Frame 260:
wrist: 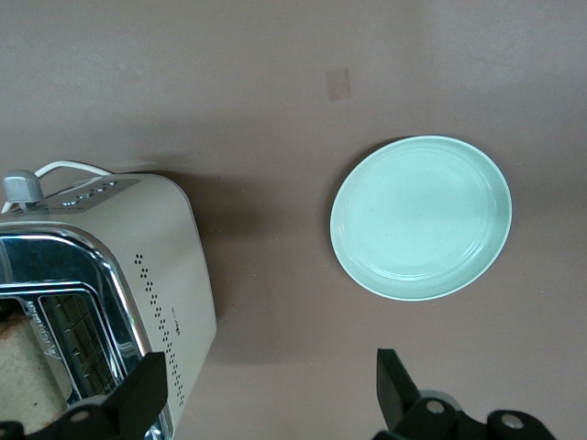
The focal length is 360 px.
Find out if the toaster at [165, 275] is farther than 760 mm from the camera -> no
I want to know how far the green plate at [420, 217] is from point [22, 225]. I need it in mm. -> 377
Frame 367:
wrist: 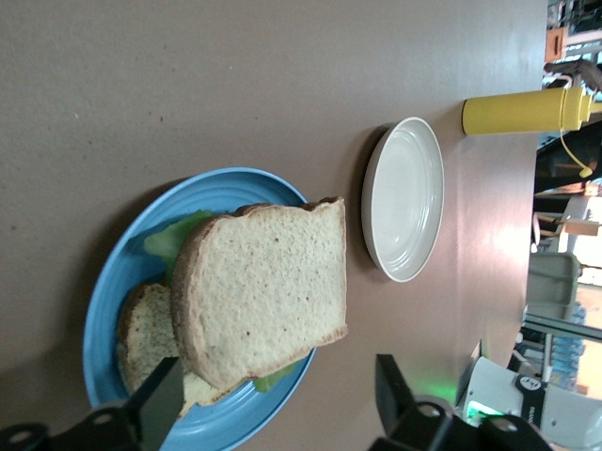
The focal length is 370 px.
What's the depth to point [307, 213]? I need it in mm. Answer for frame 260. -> 424
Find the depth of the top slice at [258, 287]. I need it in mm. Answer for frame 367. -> 212
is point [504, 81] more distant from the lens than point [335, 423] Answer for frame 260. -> no
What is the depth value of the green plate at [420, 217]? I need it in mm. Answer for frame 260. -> 412
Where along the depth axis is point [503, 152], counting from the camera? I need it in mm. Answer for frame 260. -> 385
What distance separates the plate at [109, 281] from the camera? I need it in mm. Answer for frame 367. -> 197
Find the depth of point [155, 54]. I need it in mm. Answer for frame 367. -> 214
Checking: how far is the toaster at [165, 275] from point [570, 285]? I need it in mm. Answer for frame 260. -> 478
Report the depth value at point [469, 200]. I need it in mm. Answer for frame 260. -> 399
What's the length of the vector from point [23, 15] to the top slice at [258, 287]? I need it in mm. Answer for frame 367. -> 173
